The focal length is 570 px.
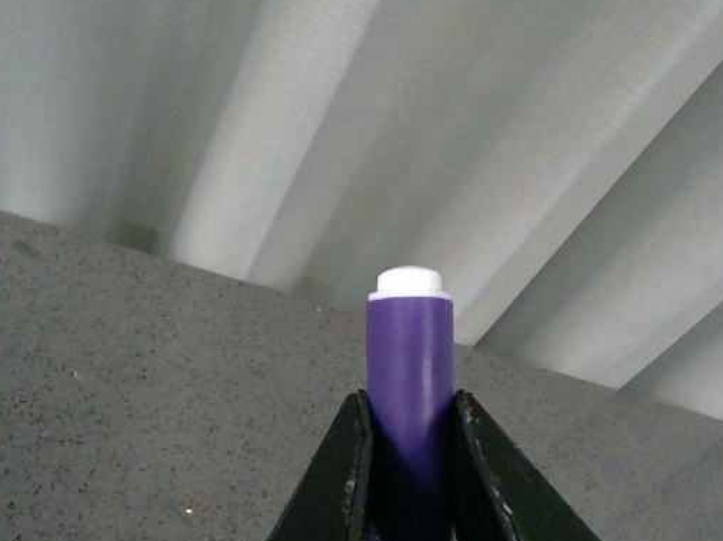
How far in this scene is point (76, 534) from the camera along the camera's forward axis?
20.8 centimetres

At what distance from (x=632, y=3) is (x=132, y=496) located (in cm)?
33.4

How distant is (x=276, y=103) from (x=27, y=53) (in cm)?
11.5

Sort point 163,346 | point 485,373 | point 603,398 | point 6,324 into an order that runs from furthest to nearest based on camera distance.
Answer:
point 603,398
point 485,373
point 163,346
point 6,324

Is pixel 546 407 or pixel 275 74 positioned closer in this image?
pixel 275 74

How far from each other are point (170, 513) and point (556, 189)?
272mm

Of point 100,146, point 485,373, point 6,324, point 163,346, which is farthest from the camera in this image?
point 485,373

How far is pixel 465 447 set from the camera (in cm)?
8.2

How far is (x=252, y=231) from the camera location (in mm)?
345

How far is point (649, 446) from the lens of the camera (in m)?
0.457

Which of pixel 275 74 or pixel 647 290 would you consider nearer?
pixel 275 74

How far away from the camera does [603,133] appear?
0.322 meters

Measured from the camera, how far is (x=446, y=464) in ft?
0.280

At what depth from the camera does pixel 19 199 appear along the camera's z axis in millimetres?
316

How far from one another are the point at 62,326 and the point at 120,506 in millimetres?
100

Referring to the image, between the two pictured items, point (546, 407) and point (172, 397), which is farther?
point (546, 407)

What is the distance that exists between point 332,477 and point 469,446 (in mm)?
21

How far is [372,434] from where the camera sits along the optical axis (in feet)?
0.288

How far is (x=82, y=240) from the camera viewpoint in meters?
0.330

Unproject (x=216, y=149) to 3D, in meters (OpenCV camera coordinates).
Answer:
(-0.082, -0.068, 0.324)

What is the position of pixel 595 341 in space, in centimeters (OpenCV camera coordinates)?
(19.0, 5.8, 46.3)

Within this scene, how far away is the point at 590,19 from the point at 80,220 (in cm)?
31.3

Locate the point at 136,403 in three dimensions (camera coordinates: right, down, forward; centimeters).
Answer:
(-10.6, 6.3, 26.4)
